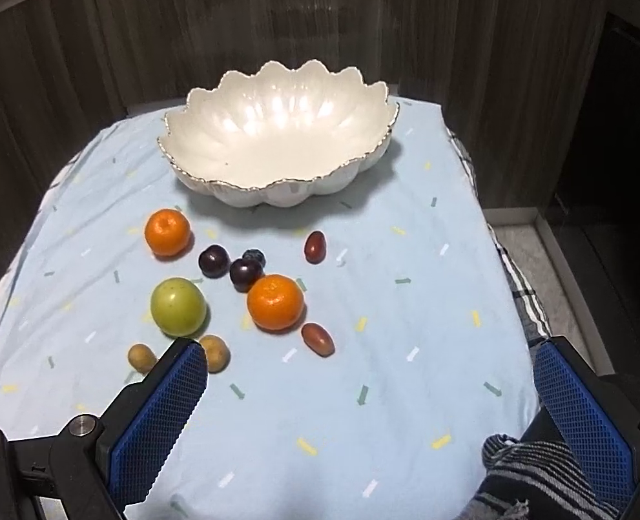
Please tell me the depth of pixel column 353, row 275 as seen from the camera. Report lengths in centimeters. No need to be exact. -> approx. 36 cm
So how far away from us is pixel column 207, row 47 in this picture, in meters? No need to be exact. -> approx. 0.65 m
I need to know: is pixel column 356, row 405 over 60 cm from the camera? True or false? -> false
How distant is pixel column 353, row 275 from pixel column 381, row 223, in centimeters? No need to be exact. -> approx. 7 cm
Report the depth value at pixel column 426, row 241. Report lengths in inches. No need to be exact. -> approx. 15 in
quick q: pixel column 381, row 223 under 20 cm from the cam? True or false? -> false
